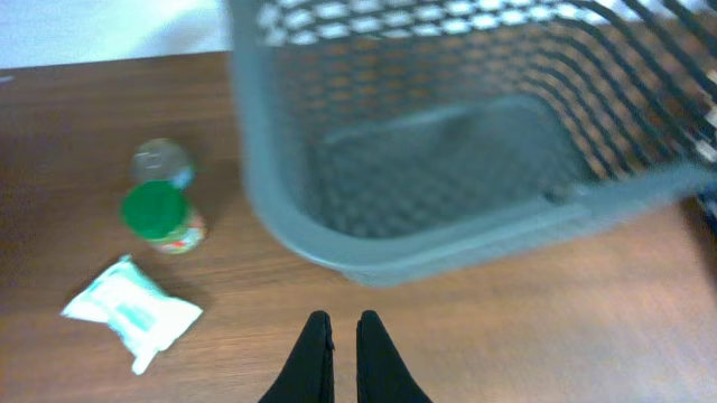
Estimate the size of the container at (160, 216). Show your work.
Actual span ≈ 9.9 cm
Edge pixels: (134, 188), (193, 247)
Span in the image = √((193 - 134)² + (247 - 188)²) = 83 px
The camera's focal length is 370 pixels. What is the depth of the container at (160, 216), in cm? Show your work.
Distance from the camera = focal length × actual span / span in the image = 370 × 9.9 / 83 = 44.1 cm
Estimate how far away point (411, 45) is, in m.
0.41
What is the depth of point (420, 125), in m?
0.53
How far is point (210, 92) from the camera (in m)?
0.59
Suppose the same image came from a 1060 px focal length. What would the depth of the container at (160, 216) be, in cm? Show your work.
Distance from the camera = focal length × actual span / span in the image = 1060 × 9.9 / 83 = 126.4 cm
